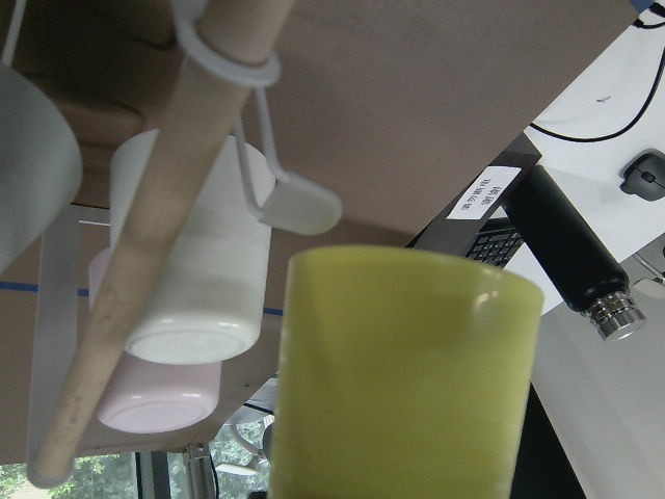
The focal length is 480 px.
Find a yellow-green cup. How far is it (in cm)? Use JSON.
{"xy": [404, 384], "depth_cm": 11.5}
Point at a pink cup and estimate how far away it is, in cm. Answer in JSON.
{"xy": [157, 401], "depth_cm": 21.8}
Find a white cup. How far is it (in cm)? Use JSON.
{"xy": [197, 270], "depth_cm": 17.4}
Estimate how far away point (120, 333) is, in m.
0.143
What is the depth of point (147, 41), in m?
0.251
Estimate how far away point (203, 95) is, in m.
0.091
